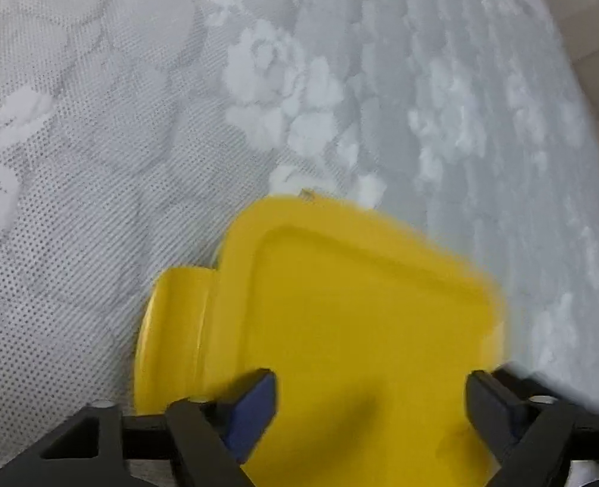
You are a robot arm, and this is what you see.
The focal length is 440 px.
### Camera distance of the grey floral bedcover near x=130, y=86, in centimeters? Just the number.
23.7

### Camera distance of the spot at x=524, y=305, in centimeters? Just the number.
42.7

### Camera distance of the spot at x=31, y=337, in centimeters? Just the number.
17.3

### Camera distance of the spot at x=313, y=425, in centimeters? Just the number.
16.0

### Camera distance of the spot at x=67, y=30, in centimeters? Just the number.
21.9

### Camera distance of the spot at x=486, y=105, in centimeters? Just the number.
51.7

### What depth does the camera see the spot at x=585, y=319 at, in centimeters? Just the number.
52.6

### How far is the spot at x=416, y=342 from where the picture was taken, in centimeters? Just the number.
19.9

